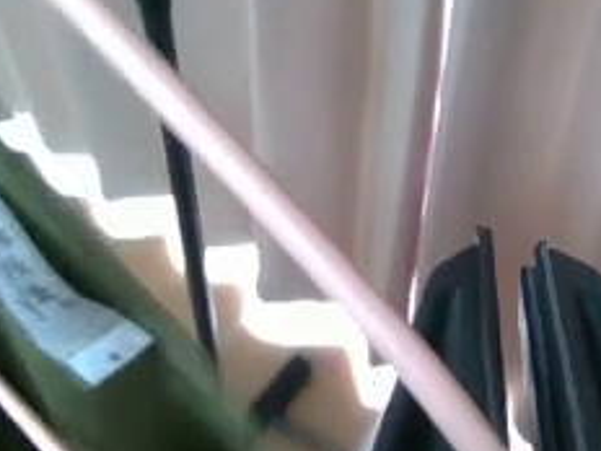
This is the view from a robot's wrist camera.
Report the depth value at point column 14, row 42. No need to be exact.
131 centimetres

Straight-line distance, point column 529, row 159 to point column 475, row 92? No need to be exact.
10 centimetres

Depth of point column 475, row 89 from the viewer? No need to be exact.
83 centimetres

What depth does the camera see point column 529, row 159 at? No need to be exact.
86 centimetres

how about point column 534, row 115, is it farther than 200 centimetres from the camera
no

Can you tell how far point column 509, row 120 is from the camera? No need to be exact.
83 centimetres

